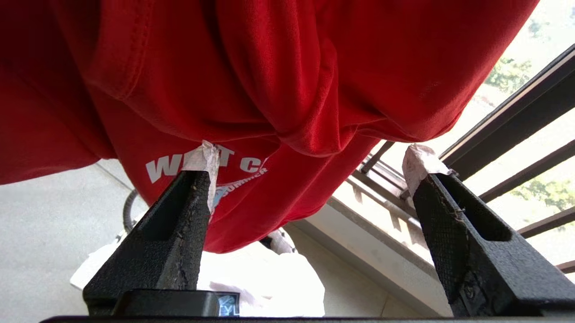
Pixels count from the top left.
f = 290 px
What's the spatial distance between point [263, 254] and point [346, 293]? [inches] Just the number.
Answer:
20.1
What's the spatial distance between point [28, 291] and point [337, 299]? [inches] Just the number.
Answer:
33.7
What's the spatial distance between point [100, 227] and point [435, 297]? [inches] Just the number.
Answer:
41.1
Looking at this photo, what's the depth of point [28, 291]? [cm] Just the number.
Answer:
73.0
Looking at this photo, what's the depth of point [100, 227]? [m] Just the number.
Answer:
0.863
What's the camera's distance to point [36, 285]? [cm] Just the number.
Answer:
73.9
